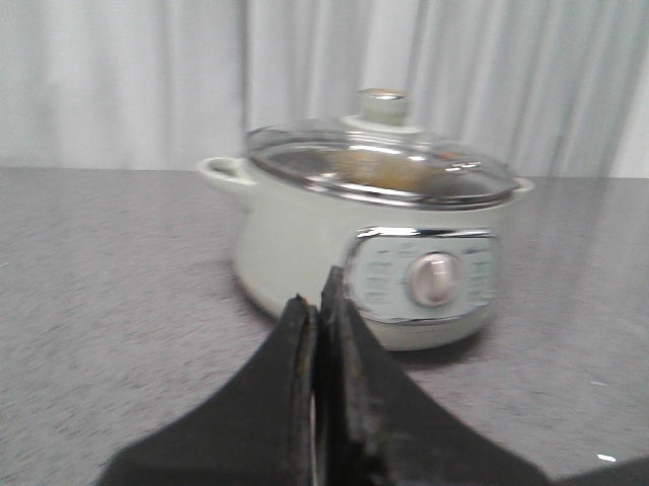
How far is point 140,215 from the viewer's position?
0.61m

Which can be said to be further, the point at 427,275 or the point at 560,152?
the point at 560,152

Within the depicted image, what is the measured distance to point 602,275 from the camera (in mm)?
586

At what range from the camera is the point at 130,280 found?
1.518 ft

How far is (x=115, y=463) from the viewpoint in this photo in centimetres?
5.3

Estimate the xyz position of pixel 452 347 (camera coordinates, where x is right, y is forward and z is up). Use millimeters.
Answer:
(106, 417, -106)

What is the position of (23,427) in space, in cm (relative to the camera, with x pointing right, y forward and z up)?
(-17.8, 29.5, -12.2)

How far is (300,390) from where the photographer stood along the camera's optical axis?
84mm

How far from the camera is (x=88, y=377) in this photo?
34.0 centimetres

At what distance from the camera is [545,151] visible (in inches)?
41.09

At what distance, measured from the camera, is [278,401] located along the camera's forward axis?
72 mm

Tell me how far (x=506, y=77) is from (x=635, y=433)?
72.6 centimetres

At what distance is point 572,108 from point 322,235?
0.87m

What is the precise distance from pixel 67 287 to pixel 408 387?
0.44 m

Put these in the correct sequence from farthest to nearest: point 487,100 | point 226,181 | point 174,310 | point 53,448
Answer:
point 487,100 → point 174,310 → point 226,181 → point 53,448

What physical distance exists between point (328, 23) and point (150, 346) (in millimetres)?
582

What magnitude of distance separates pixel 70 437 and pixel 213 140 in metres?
0.56

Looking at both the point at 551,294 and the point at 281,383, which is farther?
the point at 551,294

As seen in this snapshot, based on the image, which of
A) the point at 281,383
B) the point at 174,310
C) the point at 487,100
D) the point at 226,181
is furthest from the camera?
the point at 487,100

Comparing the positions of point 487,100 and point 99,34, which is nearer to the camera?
point 99,34

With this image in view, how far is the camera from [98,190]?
0.67m

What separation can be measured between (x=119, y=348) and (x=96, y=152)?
1.526 ft

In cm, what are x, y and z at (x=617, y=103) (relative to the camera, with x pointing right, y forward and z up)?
(61.3, 105.5, 24.6)
